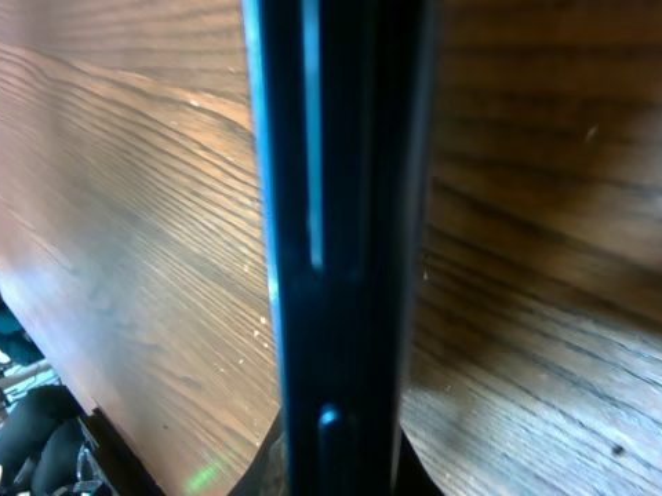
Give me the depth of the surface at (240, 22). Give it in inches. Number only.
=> 5.4
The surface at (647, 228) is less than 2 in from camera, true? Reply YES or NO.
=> NO
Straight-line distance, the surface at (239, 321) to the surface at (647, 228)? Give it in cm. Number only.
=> 16.2
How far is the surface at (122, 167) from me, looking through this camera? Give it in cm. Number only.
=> 23.8
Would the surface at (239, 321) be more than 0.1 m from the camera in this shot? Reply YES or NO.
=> YES
